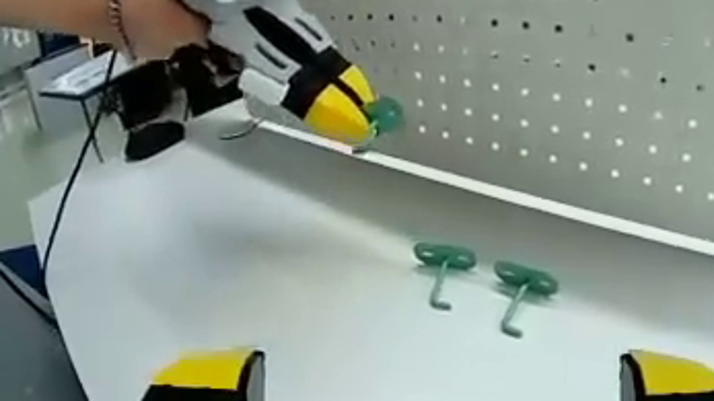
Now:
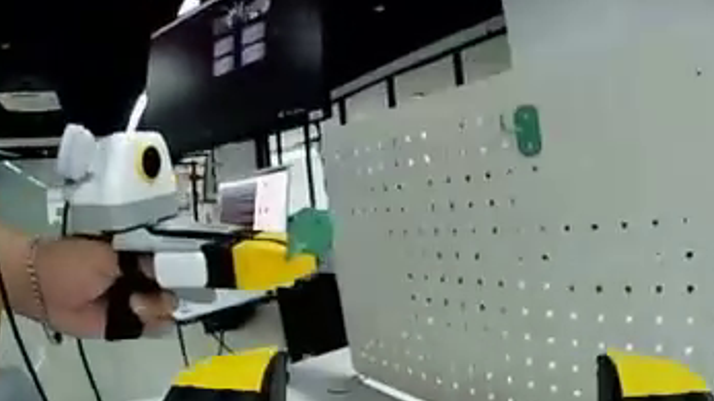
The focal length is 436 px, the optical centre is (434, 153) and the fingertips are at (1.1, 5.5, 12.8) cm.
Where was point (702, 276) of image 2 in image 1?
[607, 23]
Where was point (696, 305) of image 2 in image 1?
[598, 45]
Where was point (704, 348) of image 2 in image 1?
[605, 103]
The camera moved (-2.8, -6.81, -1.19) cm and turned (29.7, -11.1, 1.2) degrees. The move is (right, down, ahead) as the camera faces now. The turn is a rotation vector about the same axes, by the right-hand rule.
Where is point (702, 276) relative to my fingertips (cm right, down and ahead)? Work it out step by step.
Same point in image 1: (607, 23)
Lens distortion: too large to triangulate
Estimated depth ≈ 26.3 cm
Right of the camera ≈ 19.4 cm
Down from the camera ≈ 8.9 cm
Offset = (right, down, depth) − fingertips = (19.4, 8.9, 26.3) − (1.1, 5.5, 12.8) = (18.3, 3.4, 13.5) cm
If I closed now, would that point be between the fingertips? no
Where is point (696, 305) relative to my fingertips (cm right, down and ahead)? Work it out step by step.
Same point in image 1: (598, 45)
Lens distortion: too large to triangulate
Estimated depth ≈ 26.6 cm
Right of the camera ≈ 19.4 cm
Down from the camera ≈ 11.3 cm
Offset = (right, down, depth) − fingertips = (19.4, 11.3, 26.6) − (1.1, 5.5, 12.8) = (18.3, 5.8, 13.8) cm
If I closed now, would that point be between the fingertips? no
